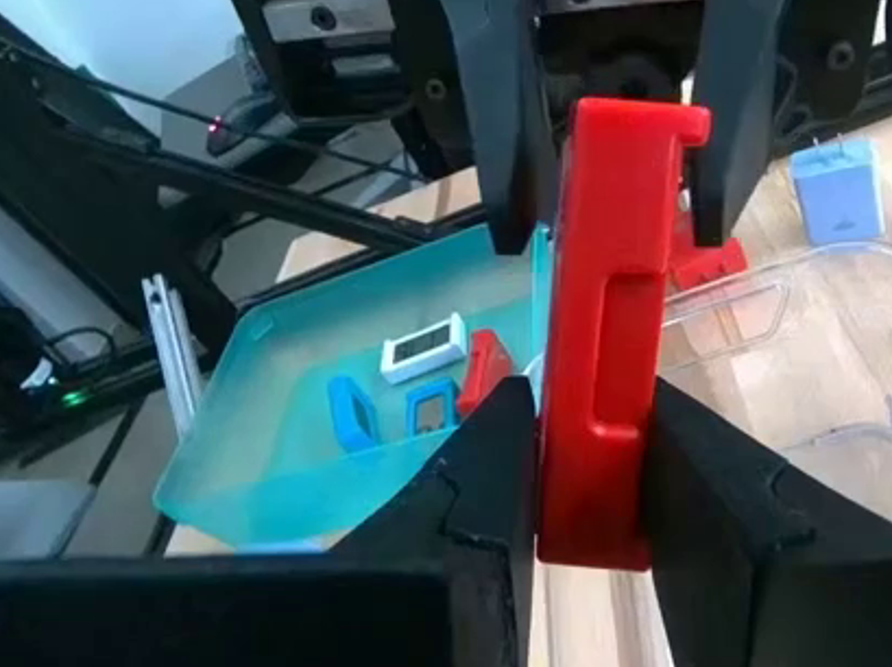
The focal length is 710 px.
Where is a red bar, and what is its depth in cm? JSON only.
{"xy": [631, 136], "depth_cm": 8.6}
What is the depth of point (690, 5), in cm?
14.9
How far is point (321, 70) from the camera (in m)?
0.176
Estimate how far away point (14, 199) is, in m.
0.516
